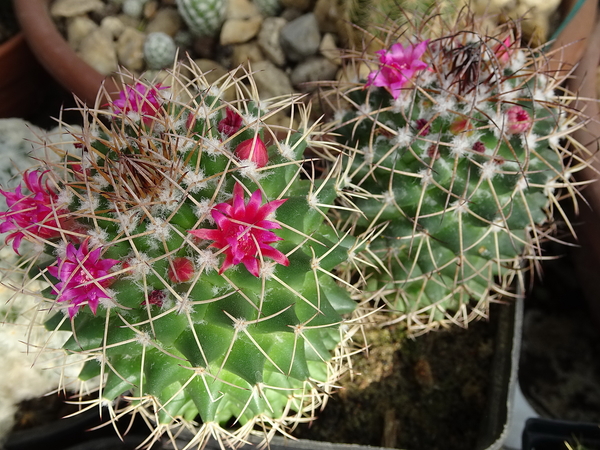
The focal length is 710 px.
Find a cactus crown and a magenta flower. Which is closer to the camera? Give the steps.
Cactus crown: at (452, 166), depth: about 17.3 cm
Magenta flower: at (244, 231), depth: about 13.7 cm
Comparison: 13.7 < 17.3
Closer: magenta flower
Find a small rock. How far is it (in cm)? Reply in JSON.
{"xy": [272, 40], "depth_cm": 28.3}
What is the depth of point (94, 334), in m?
0.154
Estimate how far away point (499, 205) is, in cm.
17.4
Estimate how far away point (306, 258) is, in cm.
15.0
